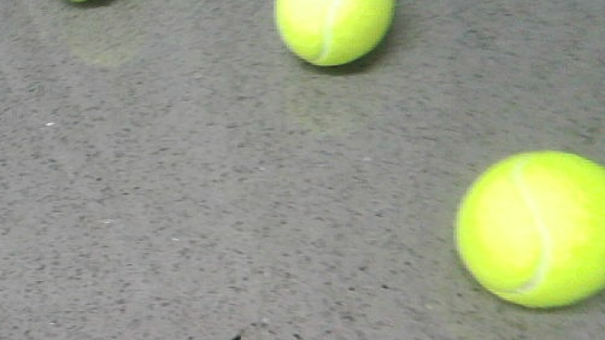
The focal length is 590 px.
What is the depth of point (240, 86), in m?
0.382
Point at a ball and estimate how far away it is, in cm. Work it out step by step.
Location: (530, 223)
Edge pixels: (531, 152), (531, 306)
Span in the image = 306 - 152 = 154 px
Real span ≈ 6.4 cm
Depth = focal length · real span / span in the image = 590 · 6.4 / 154 = 24.5 cm
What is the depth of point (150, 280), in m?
0.315
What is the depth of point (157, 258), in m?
0.322
